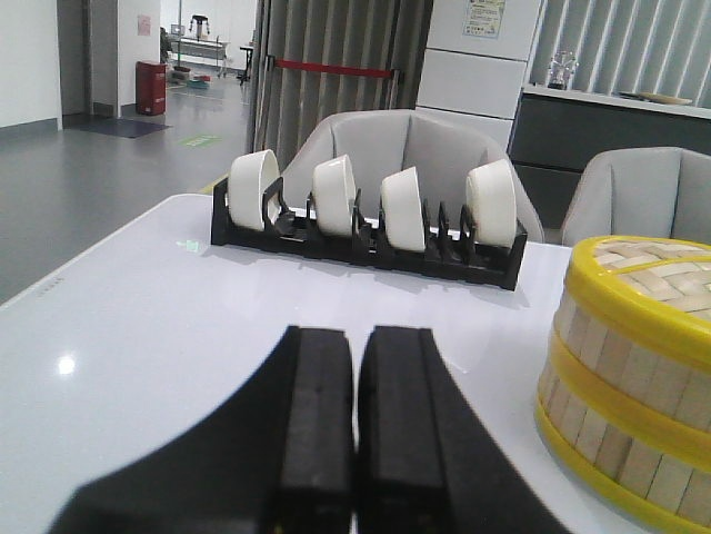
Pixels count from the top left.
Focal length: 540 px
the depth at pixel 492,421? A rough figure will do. 17 inches
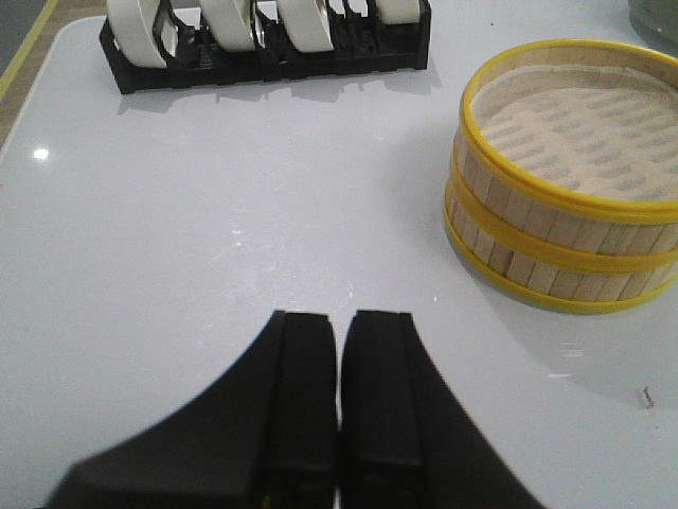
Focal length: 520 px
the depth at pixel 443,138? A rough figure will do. 23 inches
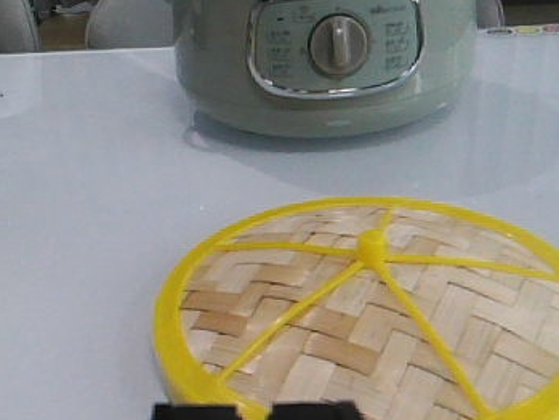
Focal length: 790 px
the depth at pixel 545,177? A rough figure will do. 21 inches
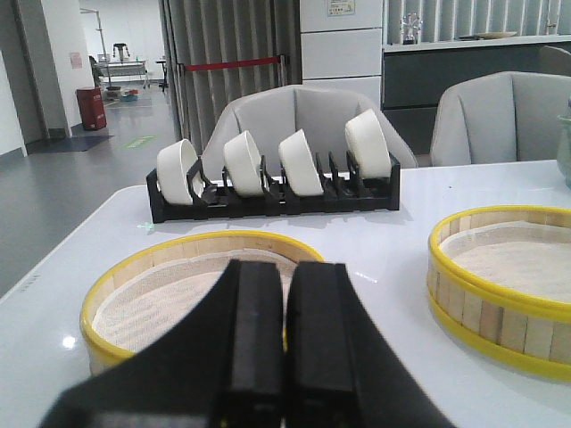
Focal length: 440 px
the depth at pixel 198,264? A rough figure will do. 20 inches
